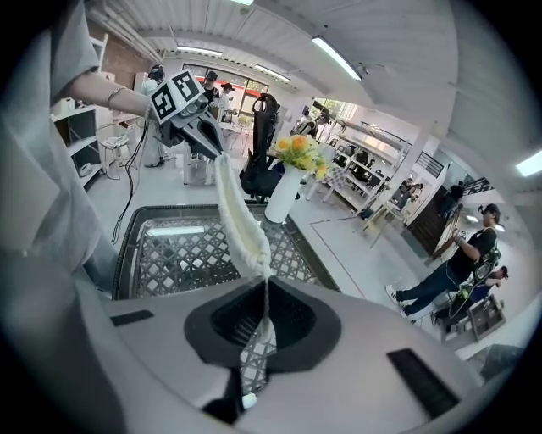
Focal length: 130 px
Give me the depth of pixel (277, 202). It's roughly 1.6 feet from the lens.
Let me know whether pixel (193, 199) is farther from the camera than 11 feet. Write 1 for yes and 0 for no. 0
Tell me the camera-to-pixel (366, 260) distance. 5.3 feet from the camera.
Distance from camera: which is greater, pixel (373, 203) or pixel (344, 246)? Pixel (373, 203) is further away.
